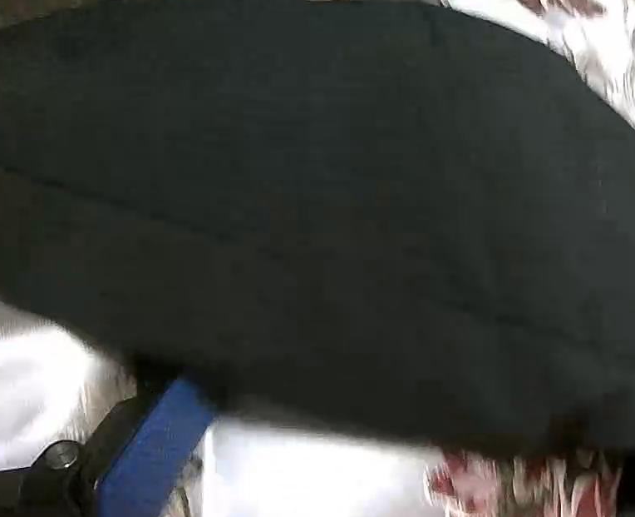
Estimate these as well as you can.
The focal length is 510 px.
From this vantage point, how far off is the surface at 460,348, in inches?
approx. 4.8in
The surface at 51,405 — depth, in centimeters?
approx. 8.5cm
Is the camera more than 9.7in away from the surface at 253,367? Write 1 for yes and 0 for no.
0
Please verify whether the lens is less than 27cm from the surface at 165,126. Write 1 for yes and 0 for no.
1
